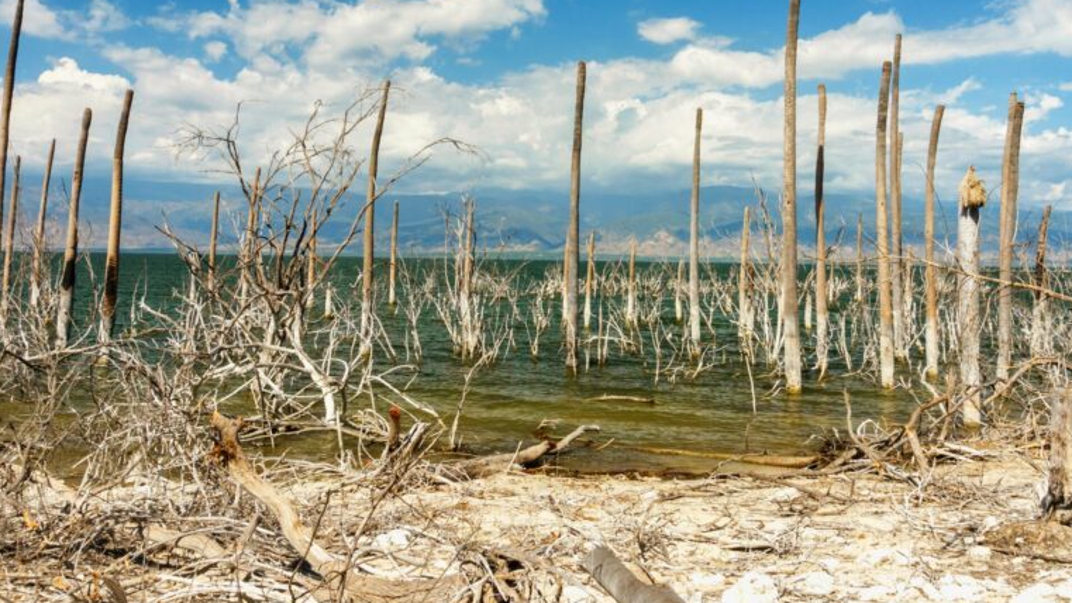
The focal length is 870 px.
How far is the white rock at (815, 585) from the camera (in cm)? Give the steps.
Endpoints: (788, 584), (835, 585)
Actual span ≈ 28.7 cm
Span in pixels = √((835 − 788)² + (585 − 584)²) = 47 px
Distance from the camera = focal length × actual span / span in pixels = 870 × 28.7 / 47 = 531.3 cm
